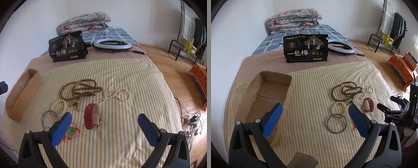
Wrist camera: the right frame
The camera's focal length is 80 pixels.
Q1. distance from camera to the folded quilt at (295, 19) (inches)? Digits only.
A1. 31.6

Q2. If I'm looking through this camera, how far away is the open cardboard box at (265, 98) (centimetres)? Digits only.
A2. 27.1

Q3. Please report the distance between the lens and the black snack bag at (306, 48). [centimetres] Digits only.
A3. 39.1

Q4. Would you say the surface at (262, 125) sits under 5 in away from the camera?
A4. Yep

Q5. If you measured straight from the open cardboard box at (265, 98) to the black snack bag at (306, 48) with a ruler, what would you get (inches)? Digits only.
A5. 12.1

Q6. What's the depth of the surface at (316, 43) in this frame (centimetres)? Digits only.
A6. 38.0

